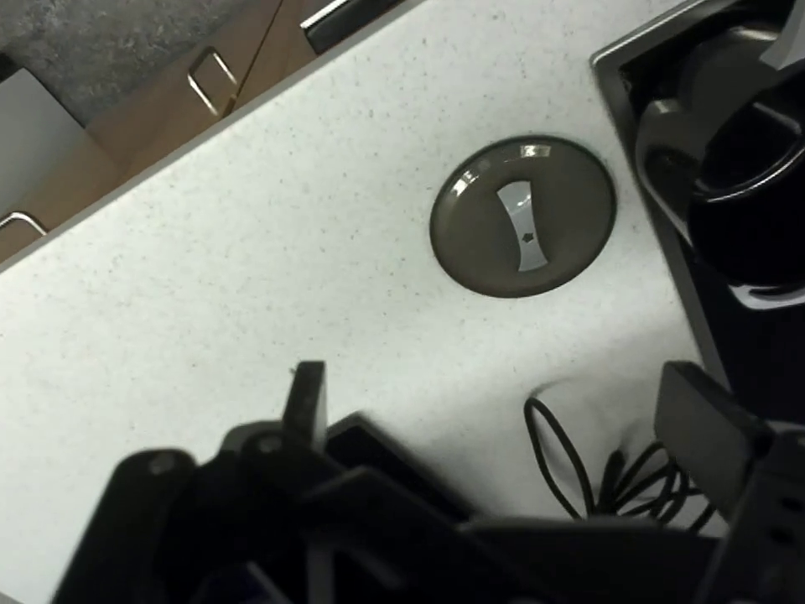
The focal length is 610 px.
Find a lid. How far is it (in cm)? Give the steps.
Location: (560, 222)
Endpoints: (430, 232), (616, 201)
Span in pixels = √((616 − 430)² + (232 − 201)²) = 189 px
True span ≈ 11.2 cm
Depth = focal length × true span / span in pixels = 610 × 11.2 / 189 = 36.1 cm
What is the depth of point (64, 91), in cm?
122.3
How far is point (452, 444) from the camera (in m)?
0.510
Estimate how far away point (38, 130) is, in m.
1.120
